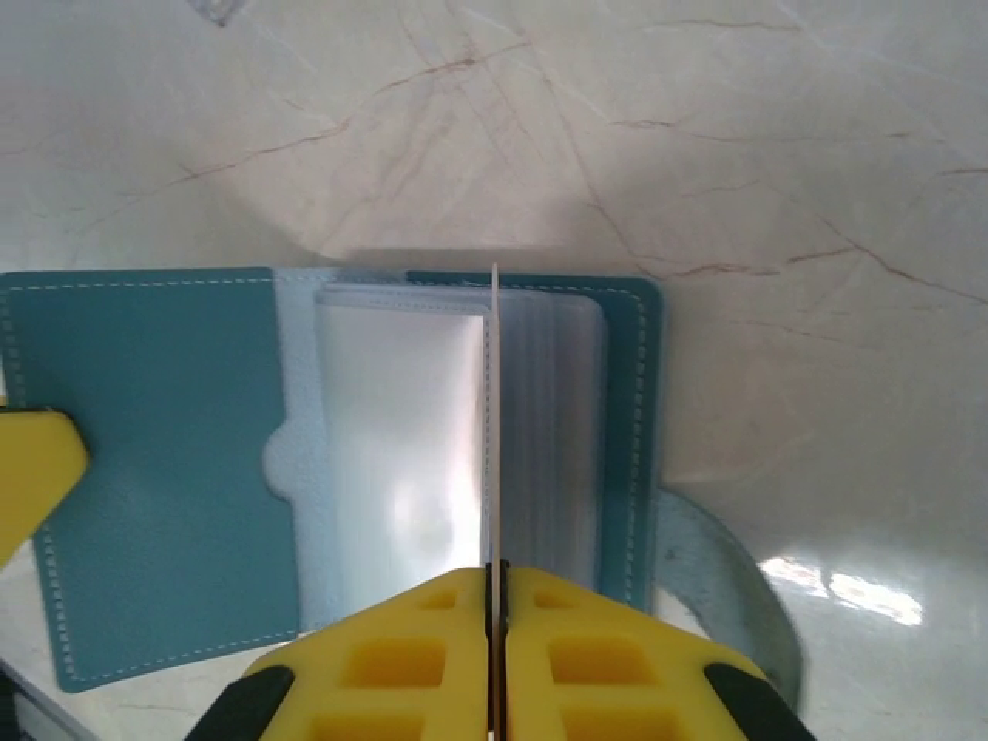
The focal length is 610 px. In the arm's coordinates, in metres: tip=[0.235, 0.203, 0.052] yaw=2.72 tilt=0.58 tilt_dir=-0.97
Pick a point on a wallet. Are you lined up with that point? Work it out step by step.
Wallet: pixel (286, 431)
Going straight down, the gripper lands at: (579, 519)
Error right in the picture: about -0.081 m
Error up in the picture: about 0.009 m
Picture right, in the arm's axes = (cos(yaw), sin(yaw)) = (cos(2.72), sin(2.72)) = (-0.912, 0.409)
Picture up, in the arm's axes = (-sin(yaw), cos(yaw)) = (-0.409, -0.912)
Move = error right * picture right + error up * picture up = -0.081 * (-0.912, 0.409) + 0.009 * (-0.409, -0.912) = (0.070, -0.041) m
New position = tip + move = (0.235, 0.203) + (0.070, -0.041) = (0.305, 0.162) m
Length of the move = sqrt(0.070^2 + (-0.041)^2) = 0.081 m
Lined up (within 0.02 m)? 0.081 >= 0.02, so no
